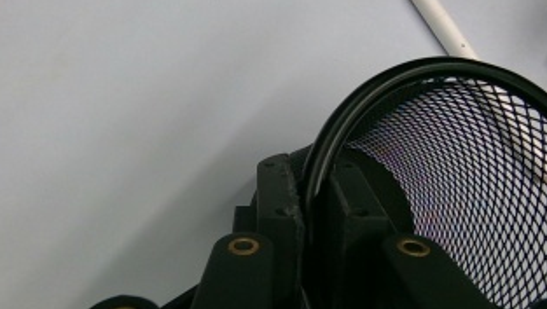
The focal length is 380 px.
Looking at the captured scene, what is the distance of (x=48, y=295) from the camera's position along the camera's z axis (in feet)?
0.566

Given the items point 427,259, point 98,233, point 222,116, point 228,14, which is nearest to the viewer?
point 427,259

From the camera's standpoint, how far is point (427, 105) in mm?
161

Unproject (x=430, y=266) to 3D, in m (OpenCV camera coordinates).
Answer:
(0.028, 0.020, 0.067)

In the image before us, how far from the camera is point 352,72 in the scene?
0.232 m

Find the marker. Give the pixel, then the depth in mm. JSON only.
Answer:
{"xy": [441, 23], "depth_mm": 242}

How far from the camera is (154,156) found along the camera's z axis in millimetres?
199

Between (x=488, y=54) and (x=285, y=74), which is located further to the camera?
(x=488, y=54)

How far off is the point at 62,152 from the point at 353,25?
186mm

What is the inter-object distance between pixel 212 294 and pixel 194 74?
0.573 ft

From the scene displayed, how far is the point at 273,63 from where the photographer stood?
22.6 centimetres

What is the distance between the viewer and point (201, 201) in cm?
19.5

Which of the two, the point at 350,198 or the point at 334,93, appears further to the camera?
the point at 334,93

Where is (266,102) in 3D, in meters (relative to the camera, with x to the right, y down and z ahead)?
(-0.004, -0.030, 0.218)

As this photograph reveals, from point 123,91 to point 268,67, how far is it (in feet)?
0.272

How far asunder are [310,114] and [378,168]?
49 mm

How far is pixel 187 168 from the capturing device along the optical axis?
20.0cm

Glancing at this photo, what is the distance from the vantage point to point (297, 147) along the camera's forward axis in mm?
212
